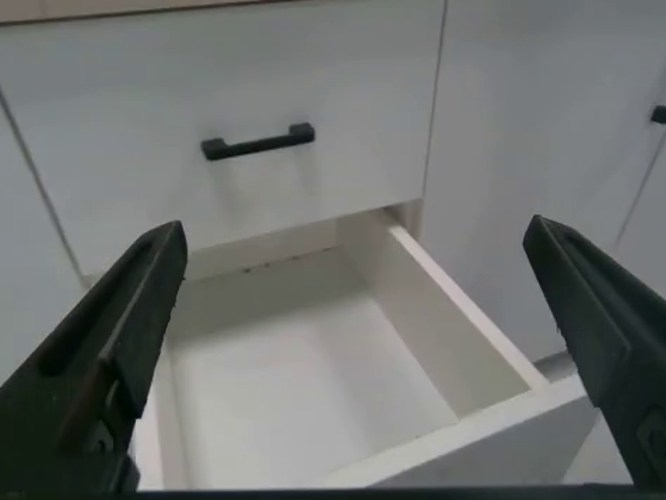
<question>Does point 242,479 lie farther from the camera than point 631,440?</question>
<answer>yes</answer>
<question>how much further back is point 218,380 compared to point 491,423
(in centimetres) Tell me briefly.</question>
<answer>Looks like 23.5cm.</answer>
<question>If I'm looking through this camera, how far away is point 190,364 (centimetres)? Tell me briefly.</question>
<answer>That's 56.9cm.</answer>
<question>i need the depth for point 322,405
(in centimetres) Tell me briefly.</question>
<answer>Close to 52.3cm.</answer>
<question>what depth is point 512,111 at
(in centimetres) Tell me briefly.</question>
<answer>Roughly 52.8cm from the viewpoint.</answer>
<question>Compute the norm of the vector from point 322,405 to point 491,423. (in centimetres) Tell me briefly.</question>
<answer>About 24.9cm apart.</answer>
